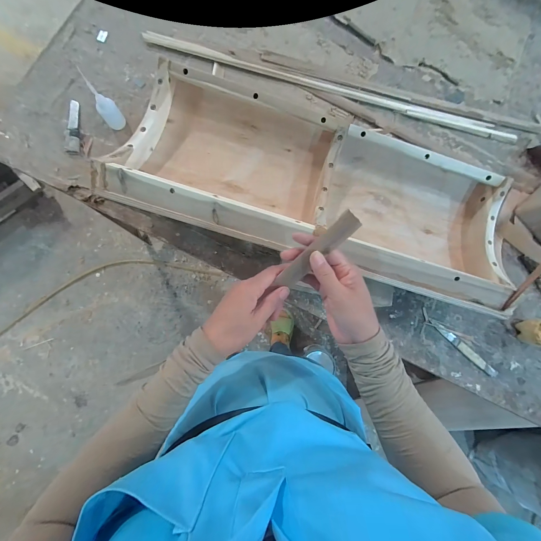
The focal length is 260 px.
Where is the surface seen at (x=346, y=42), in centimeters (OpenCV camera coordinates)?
(17.6, -52.5, 59.7)

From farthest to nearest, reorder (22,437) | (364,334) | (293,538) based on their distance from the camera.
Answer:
(22,437), (364,334), (293,538)

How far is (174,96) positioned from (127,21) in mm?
212

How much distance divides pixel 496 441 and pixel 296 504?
1.641m

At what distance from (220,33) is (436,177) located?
0.567m

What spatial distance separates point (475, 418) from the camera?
0.898 metres

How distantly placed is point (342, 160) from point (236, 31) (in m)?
0.392

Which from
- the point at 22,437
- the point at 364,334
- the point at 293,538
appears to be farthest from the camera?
the point at 22,437

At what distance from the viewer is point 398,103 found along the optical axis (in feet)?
1.918

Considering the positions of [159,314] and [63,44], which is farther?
[159,314]

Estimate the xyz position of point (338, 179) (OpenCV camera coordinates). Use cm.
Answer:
(14.0, -18.8, 53.3)

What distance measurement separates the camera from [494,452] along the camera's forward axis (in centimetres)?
124.8

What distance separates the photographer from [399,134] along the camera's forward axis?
1.874ft

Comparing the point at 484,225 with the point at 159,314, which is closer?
the point at 484,225

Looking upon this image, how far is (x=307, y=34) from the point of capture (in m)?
0.589

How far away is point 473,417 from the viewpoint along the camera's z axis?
2.961 feet

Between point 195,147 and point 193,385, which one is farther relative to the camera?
point 195,147

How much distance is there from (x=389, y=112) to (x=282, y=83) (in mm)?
250

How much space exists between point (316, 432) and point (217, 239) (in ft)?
1.172

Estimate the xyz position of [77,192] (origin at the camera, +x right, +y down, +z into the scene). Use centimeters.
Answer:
(-37.1, -15.0, 49.6)

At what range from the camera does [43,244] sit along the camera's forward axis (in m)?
1.280

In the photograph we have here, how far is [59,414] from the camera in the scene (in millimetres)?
1158

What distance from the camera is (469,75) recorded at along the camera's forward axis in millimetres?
618
